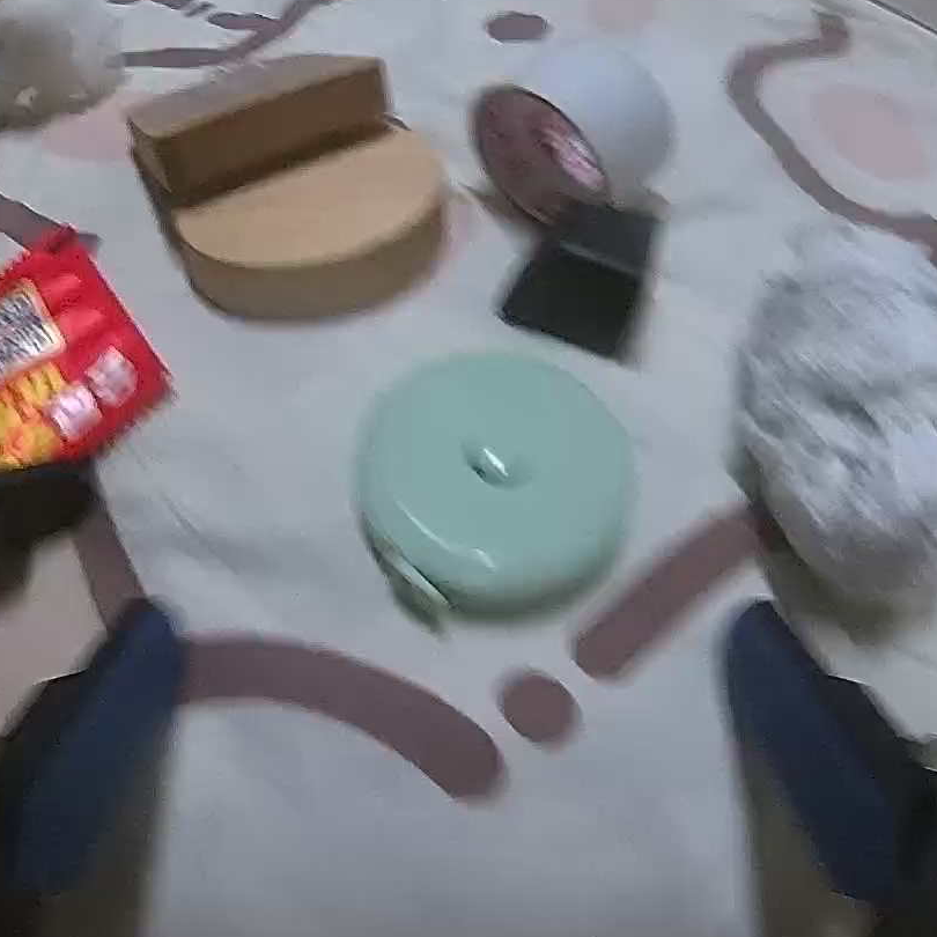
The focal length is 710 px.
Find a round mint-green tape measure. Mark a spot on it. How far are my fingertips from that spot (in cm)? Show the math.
Where the fingertips would meet: at (462, 604), depth ≈ 12.9 cm
Round mint-green tape measure: at (496, 477), depth ≈ 12.0 cm
Ahead = object depth - fingertip depth = 12.0 - 12.9 = -0.9 cm
Right of the fingertips ≈ 0.6 cm
Down from the fingertips ≈ -2.5 cm
Straight-line distance = √(ahead² + right² + down²) = √((-0.9)² + 0.6² + (-2.5)²) = 2.7 cm
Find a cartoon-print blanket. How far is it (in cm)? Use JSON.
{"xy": [471, 868], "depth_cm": 9.1}
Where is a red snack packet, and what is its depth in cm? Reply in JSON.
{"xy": [41, 367], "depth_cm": 13.9}
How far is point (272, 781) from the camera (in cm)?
9.8
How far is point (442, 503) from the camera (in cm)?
11.8
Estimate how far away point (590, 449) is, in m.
0.124
